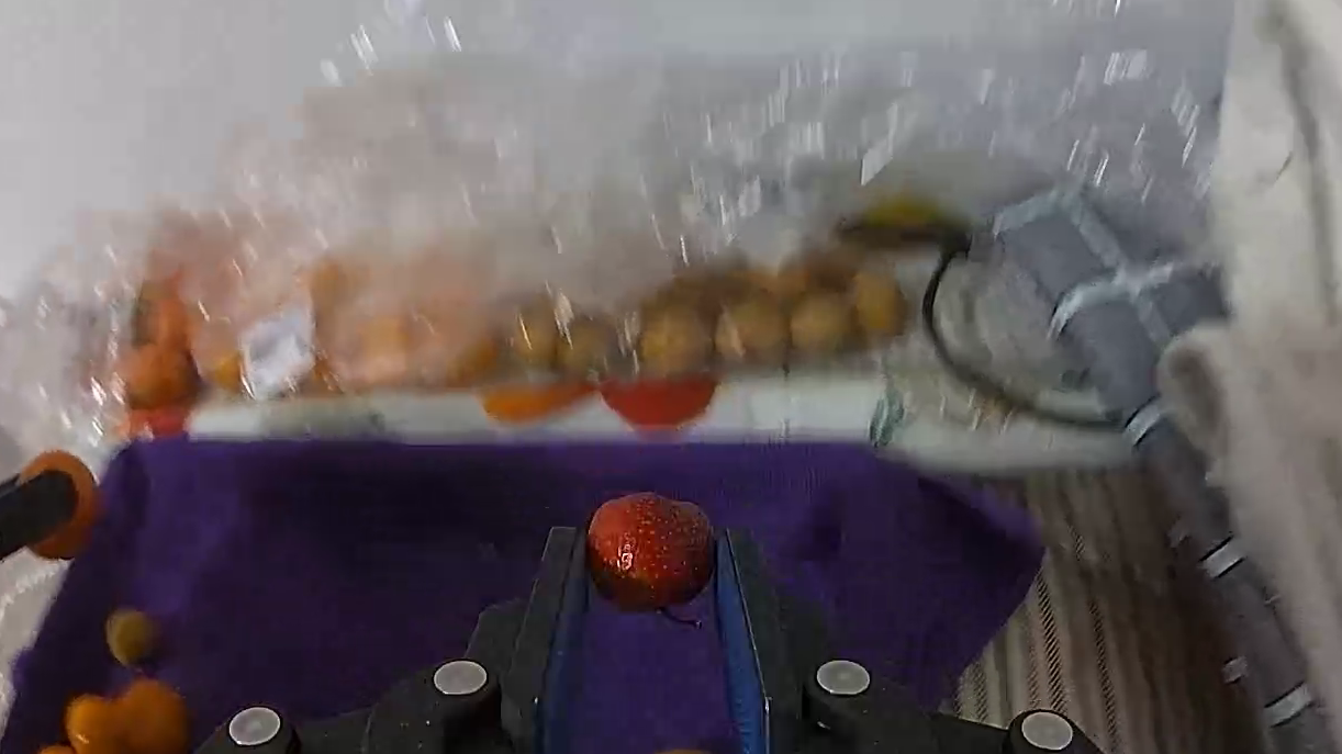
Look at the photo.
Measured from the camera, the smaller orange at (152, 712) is 7 inches away.
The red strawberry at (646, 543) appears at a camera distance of 4 inches.
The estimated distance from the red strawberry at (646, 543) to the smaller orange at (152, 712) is 8 inches.
